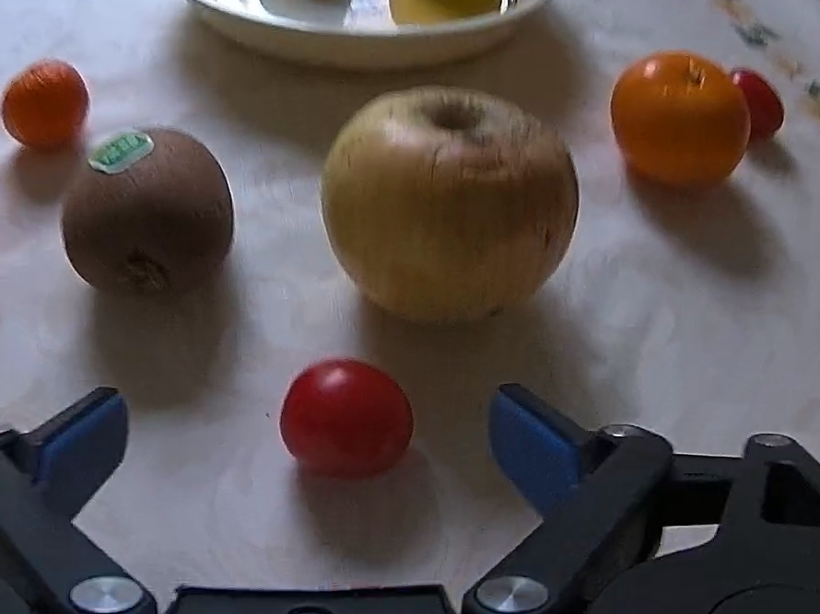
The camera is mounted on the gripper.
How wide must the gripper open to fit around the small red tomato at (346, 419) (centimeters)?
Around 3.3 centimetres, I'd say.
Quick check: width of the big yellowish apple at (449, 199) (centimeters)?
6.9 centimetres, roughly.
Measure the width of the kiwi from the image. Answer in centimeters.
The kiwi: about 4.9 centimetres.
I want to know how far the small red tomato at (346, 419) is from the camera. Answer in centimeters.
It's about 15.9 centimetres away.
